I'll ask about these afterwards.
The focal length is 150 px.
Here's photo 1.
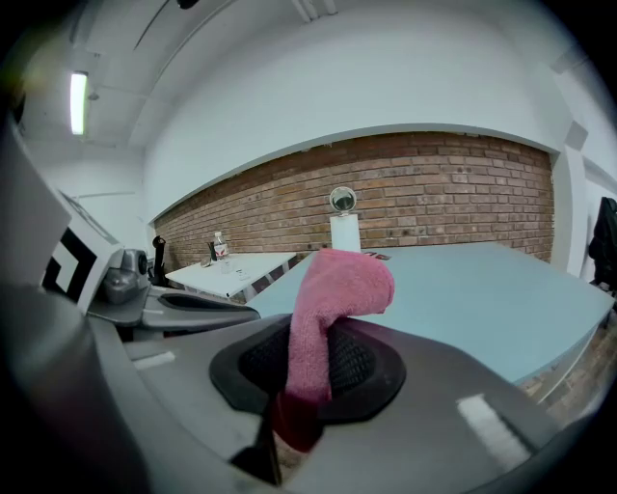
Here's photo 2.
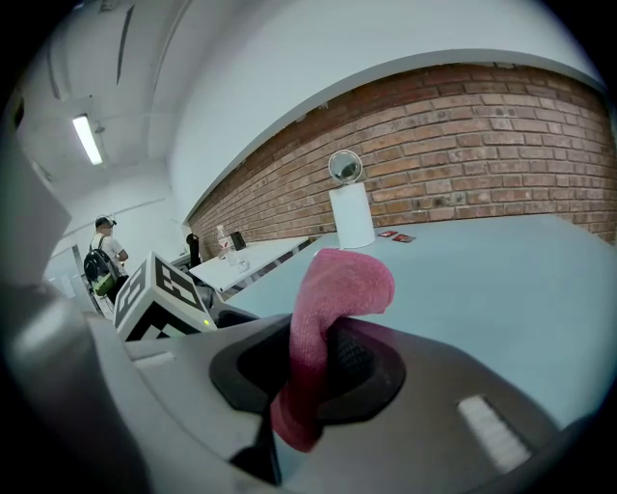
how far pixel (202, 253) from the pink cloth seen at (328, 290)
My estimate is 349.3 cm.

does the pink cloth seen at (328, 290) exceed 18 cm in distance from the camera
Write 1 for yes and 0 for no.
0

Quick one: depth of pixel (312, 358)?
Estimated at 7.6 cm.

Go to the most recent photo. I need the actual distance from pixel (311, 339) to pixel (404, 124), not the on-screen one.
Looks like 76.2 cm.

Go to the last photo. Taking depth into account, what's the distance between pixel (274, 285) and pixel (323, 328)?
Roughly 34.0 cm in a straight line.

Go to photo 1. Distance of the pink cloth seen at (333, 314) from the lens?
8.5 cm, roughly.

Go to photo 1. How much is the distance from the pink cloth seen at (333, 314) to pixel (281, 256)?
90.7 cm

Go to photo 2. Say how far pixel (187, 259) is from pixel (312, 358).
Best guess: 359.4 cm.

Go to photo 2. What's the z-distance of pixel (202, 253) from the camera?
Somewhere near 269.9 cm.

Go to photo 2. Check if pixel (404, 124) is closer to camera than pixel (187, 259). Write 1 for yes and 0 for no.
1

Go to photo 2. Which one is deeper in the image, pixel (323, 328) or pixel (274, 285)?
Pixel (274, 285).

